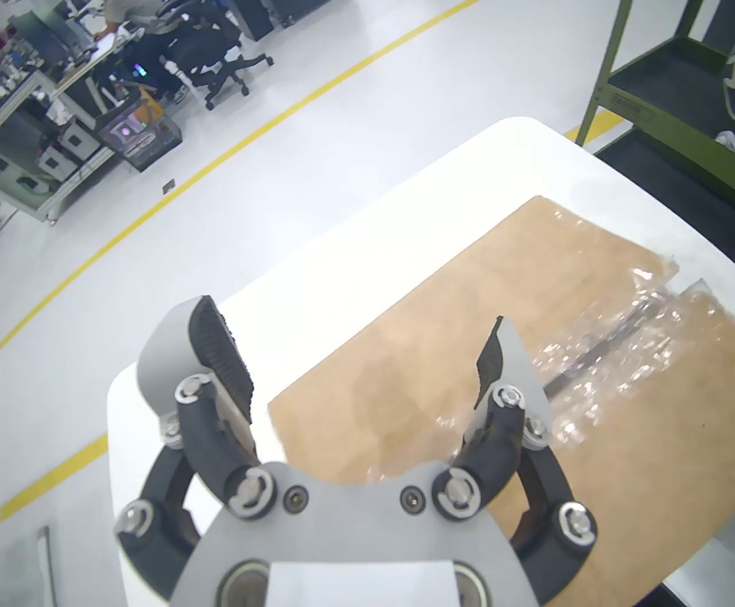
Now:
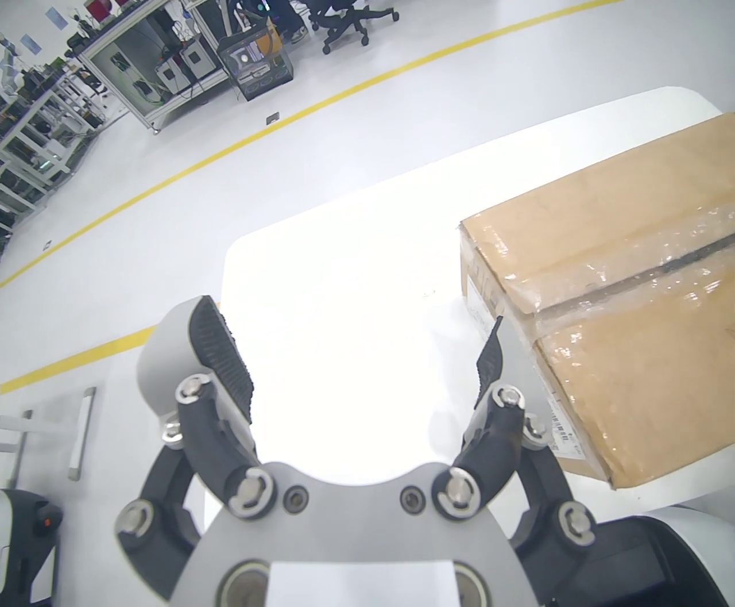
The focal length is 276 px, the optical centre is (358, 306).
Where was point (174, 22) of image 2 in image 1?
[47, 108]
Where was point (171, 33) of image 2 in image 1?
[46, 119]
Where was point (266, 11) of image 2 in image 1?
[142, 77]
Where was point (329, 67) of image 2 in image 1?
[217, 122]
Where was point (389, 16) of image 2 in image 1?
[264, 62]
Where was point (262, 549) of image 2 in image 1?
on the gripper
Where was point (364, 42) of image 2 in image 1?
[244, 92]
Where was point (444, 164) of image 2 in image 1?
[304, 254]
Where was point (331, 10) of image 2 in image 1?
[204, 67]
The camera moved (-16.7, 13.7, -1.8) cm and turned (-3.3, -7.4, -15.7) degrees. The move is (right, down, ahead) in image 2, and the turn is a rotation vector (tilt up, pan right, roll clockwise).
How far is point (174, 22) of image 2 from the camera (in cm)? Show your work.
Match in image 1: (47, 108)
Lens distortion: too large to triangulate
Depth by eye: about 235.9 cm
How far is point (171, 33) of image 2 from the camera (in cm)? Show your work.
Match in image 1: (46, 119)
Lens distortion: too large to triangulate
Depth by eye: about 235.4 cm
